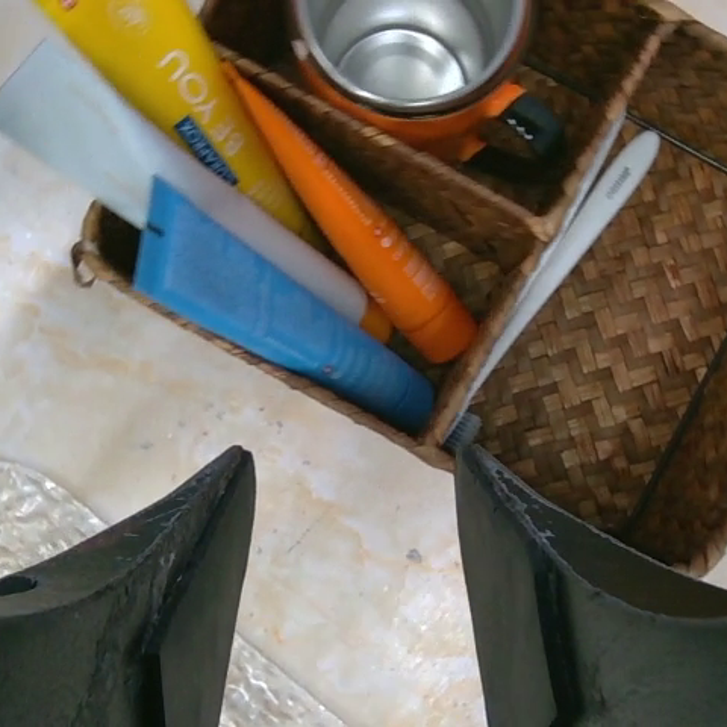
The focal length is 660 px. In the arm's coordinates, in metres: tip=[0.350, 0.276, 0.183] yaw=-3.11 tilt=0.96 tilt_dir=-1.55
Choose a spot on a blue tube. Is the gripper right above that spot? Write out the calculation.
Blue tube: at (203, 273)
Going straight down, the gripper lands at: (354, 442)
Offset right in the image ≈ -0.047 m
Offset up in the image ≈ 0.055 m
Image right, in the arm's axes = (cos(yaw), sin(yaw)) = (cos(-3.11), sin(-3.11)) = (-1.000, -0.032)
Image up, in the arm's axes = (-sin(yaw), cos(yaw)) = (0.032, -1.000)
Move = offset right · image right + offset up · image up = -0.047 · (-1.000, -0.032) + 0.055 · (0.032, -1.000) = (0.049, -0.053) m
Goal = tip + move = (0.350, 0.276) + (0.049, -0.053) = (0.399, 0.223) m
Length of the move = √(0.049² + (-0.053)²) = 0.072 m
Lined up (within 0.02 m)? 0.072 ≥ 0.02, so no
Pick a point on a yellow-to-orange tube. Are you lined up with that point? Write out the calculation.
Yellow-to-orange tube: at (412, 294)
Going straight down, the gripper lands at: (354, 442)
Offset right in the image ≈ 0.023 m
Offset up in the image ≈ 0.062 m
Image right, in the arm's axes = (cos(yaw), sin(yaw)) = (cos(-3.11), sin(-3.11)) = (-1.000, -0.032)
Image up, in the arm's axes = (-sin(yaw), cos(yaw)) = (0.032, -1.000)
Move = offset right · image right + offset up · image up = 0.023 · (-1.000, -0.032) + 0.062 · (0.032, -1.000) = (-0.021, -0.063) m
Goal = tip + move = (0.350, 0.276) + (-0.021, -0.063) = (0.329, 0.213) m
Length of the move = √((-0.021)² + (-0.063)²) = 0.066 m
Lined up (within 0.02 m)? 0.066 ≥ 0.02, so no
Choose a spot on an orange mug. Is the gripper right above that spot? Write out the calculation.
Orange mug: at (409, 61)
Going straight down, the gripper lands at: (354, 442)
Offset right in the image ≈ 0.021 m
Offset up in the image ≈ 0.155 m
Image right, in the arm's axes = (cos(yaw), sin(yaw)) = (cos(-3.11), sin(-3.11)) = (-1.000, -0.032)
Image up, in the arm's axes = (-sin(yaw), cos(yaw)) = (0.032, -1.000)
Move = offset right · image right + offset up · image up = 0.021 · (-1.000, -0.032) + 0.155 · (0.032, -1.000) = (-0.016, -0.156) m
Goal = tip + move = (0.350, 0.276) + (-0.016, -0.156) = (0.334, 0.120) m
Length of the move = √((-0.016)² + (-0.156)²) = 0.157 m
Lined up (within 0.02 m)? 0.157 ≥ 0.02, so no
